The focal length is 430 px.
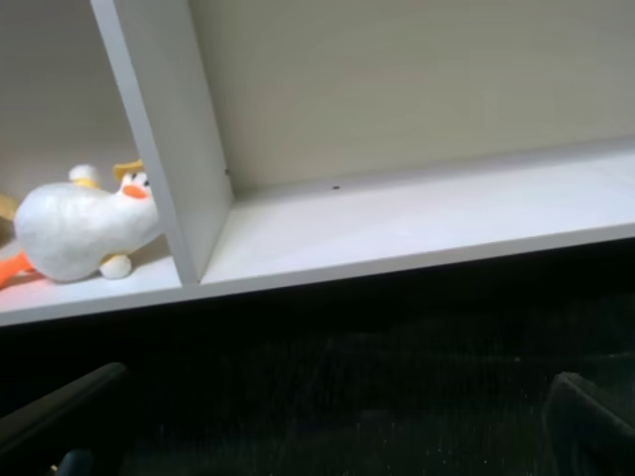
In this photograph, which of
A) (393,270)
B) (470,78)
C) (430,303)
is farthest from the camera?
(470,78)

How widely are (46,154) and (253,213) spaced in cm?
20.8

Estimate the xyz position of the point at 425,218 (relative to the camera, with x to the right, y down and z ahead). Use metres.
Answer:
(0.091, -0.016, 0.360)

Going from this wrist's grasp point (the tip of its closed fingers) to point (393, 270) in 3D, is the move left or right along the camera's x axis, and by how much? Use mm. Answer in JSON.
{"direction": "right", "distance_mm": 51}

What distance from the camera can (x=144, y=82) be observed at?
278mm

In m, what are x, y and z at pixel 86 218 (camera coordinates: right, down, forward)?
(-0.167, -0.014, 0.324)

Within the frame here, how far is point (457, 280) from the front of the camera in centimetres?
42.3

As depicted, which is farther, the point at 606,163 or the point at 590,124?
the point at 590,124

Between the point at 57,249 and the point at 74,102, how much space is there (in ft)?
0.527

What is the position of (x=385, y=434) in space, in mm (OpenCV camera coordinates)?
(46, 130, 283)

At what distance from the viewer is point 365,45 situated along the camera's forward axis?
1.379 feet

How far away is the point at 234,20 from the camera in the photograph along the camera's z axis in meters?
0.407

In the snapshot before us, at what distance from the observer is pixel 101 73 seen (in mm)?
403

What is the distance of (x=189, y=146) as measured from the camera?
34.7 centimetres

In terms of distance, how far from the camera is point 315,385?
0.334m

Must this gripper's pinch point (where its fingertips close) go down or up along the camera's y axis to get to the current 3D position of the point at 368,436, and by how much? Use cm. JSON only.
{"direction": "down", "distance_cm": 10.0}

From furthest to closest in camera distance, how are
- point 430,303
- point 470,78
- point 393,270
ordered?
1. point 470,78
2. point 430,303
3. point 393,270

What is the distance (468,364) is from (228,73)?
0.343 meters

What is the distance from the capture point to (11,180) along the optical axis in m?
0.442

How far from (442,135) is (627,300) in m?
0.237

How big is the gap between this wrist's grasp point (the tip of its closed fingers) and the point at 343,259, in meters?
0.219

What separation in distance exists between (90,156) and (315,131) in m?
0.223

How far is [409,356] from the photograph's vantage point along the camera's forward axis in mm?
344

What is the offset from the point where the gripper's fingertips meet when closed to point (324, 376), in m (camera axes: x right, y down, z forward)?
(0.001, 0.078, 0.242)

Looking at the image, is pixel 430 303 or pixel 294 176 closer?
pixel 430 303

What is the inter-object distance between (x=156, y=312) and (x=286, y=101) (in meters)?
0.259

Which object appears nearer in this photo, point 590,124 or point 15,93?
point 15,93
